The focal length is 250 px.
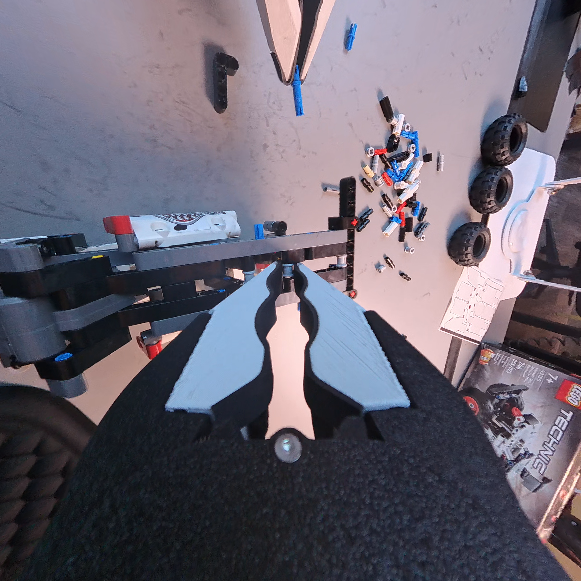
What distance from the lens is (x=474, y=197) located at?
0.309 meters

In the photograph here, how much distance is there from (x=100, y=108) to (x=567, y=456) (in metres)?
0.574

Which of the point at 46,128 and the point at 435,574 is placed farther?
the point at 46,128

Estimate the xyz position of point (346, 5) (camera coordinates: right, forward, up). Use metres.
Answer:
(0.043, 0.190, 0.221)

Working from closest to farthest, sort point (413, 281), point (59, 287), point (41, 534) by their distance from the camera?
point (59, 287) < point (41, 534) < point (413, 281)

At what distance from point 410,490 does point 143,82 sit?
221 mm

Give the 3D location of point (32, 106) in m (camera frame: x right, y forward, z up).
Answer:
(-0.136, 0.130, 0.097)

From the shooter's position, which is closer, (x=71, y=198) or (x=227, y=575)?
(x=227, y=575)

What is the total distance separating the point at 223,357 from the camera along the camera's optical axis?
77 millimetres

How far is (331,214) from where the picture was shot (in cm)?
22.9

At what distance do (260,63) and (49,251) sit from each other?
18.0 centimetres

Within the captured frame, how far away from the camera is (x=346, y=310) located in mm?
97

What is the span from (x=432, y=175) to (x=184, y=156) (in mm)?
261

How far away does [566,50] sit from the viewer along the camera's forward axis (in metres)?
0.336

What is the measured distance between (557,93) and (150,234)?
56.7 cm

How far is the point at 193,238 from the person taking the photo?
0.433ft

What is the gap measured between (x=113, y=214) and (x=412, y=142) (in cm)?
27.7

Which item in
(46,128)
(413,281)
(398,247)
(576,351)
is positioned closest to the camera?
(46,128)

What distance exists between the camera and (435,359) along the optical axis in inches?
14.65

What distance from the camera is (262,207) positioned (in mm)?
199

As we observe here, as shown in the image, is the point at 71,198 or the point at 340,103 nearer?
the point at 71,198

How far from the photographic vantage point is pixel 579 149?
1.368 metres

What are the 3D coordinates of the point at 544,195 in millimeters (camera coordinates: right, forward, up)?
(403, 389, 151)
